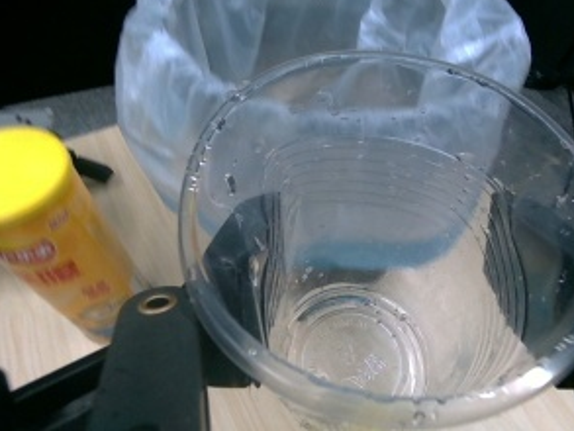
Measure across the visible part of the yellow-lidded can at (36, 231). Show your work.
Physical size ≈ 6.9 cm
Opposite edges: (8, 268), (79, 176)
Apparent size = √((79 - 8)² + (268 - 176)²) = 116 px
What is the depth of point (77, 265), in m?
0.286
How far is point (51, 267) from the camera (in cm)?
27.1
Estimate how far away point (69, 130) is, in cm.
119.4
